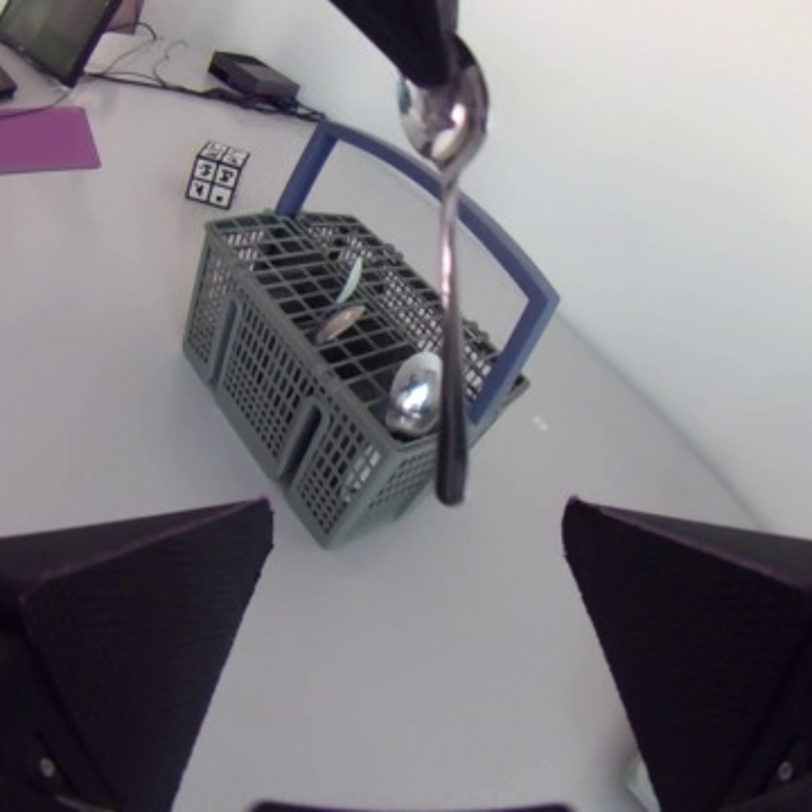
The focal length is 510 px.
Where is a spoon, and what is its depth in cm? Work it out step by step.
Pixel: (411, 416)
Edges: (410, 436), (414, 355)
Size in pixels = √((414 − 410)² + (436 − 355)²) = 81 px
Physical size ≈ 4.3 cm
Distance from the camera = focal length × physical size / size in pixels = 510 × 4.3 / 81 = 27.1 cm
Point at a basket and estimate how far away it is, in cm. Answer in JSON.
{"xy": [301, 393], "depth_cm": 30.1}
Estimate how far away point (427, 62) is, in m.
0.12
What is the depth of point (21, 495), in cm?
24.2
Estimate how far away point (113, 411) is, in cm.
32.2
